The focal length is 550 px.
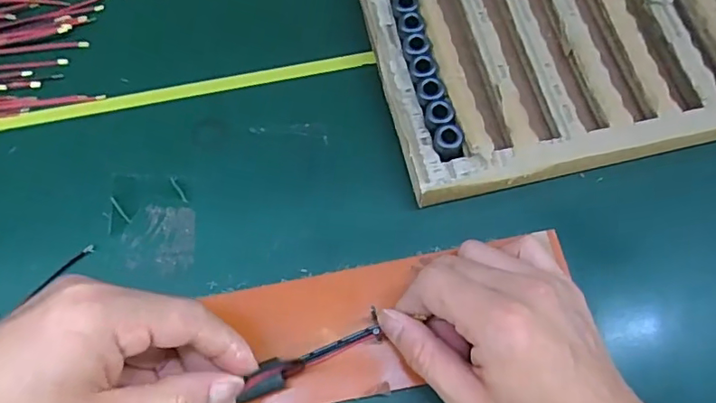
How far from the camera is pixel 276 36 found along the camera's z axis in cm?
40.8

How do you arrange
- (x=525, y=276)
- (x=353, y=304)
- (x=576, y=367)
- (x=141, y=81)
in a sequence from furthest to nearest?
(x=141, y=81)
(x=353, y=304)
(x=525, y=276)
(x=576, y=367)

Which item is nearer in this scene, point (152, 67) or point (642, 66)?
point (642, 66)

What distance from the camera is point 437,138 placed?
333 millimetres

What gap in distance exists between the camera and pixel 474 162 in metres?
0.331

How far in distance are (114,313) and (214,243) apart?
130 mm

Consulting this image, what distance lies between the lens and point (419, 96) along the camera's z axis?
346 millimetres

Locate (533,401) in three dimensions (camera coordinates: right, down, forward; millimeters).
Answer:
(77, 87, 237)

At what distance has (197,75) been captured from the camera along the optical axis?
0.400m

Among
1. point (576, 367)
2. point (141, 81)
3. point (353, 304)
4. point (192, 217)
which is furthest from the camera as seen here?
point (141, 81)

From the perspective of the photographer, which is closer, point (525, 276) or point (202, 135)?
point (525, 276)

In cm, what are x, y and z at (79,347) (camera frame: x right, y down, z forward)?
(-10.5, 5.5, 20.5)

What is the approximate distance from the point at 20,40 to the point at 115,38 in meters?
0.066

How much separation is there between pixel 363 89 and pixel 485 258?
6.05 inches

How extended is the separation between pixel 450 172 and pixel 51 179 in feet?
0.852

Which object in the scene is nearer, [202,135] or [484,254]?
[484,254]

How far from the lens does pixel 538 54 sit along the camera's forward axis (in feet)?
1.180

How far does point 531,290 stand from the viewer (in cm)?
26.0

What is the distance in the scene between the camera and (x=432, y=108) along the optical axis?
338mm

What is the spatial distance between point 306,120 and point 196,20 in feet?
0.408

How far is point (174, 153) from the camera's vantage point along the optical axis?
366mm

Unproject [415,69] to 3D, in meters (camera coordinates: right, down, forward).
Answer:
(0.037, -0.085, 0.350)

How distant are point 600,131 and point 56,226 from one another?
0.348 m
